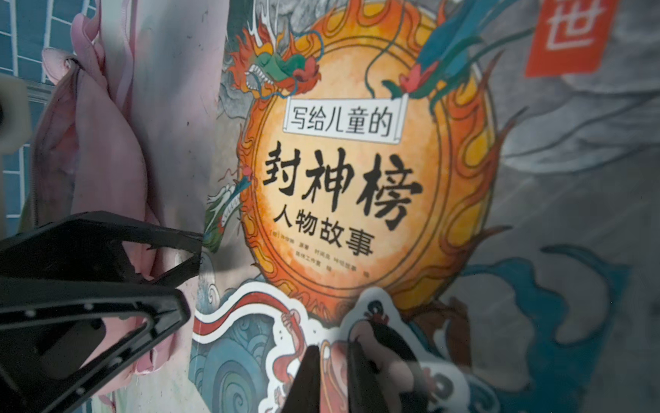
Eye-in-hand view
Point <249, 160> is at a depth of 5 inches.
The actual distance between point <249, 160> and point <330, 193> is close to 2 inches.
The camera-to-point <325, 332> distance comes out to 4 inches.
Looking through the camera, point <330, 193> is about 4 inches away.
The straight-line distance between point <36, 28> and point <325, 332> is 30 inches.
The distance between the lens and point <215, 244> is 6 inches.
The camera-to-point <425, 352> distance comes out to 3 inches.
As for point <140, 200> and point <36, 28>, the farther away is point <36, 28>.
